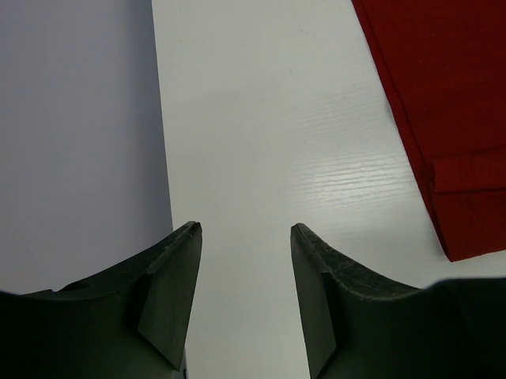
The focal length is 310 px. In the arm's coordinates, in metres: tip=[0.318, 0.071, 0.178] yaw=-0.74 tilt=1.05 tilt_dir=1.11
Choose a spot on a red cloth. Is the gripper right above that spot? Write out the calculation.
Red cloth: pixel (438, 50)
Going straight down, the gripper lands at: (323, 224)
Offset right in the picture ≈ 0.104 m
Offset up in the picture ≈ 0.145 m
Picture right, in the arm's axes = (cos(yaw), sin(yaw)) = (cos(-0.74), sin(-0.74)) = (0.738, -0.674)
Picture up, in the arm's axes = (-sin(yaw), cos(yaw)) = (0.674, 0.738)
Move = offset right × picture right + offset up × picture up = 0.104 × (0.738, -0.674) + 0.145 × (0.674, 0.738) = (0.174, 0.037) m
Goal = tip + move = (0.318, 0.071) + (0.174, 0.037) = (0.492, 0.108) m
Length of the move = √(0.174² + 0.037²) = 0.178 m
Lined up (within 0.02 m)? 0.178 ≥ 0.02, so no
